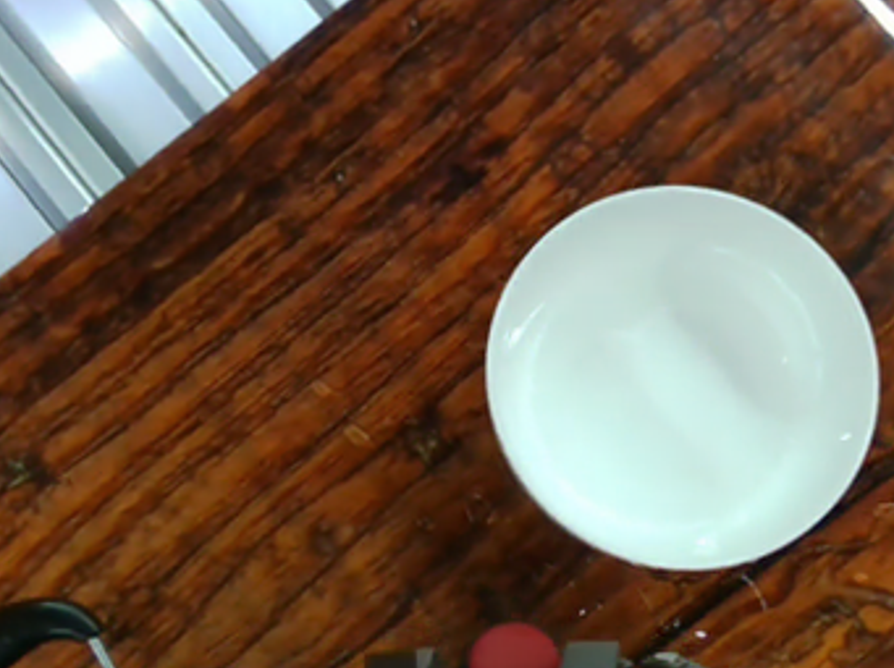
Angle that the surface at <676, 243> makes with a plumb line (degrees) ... 29 deg
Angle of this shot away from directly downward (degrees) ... 12 deg
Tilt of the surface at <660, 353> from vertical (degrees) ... 86 deg
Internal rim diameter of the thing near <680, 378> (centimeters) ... 14.3 cm
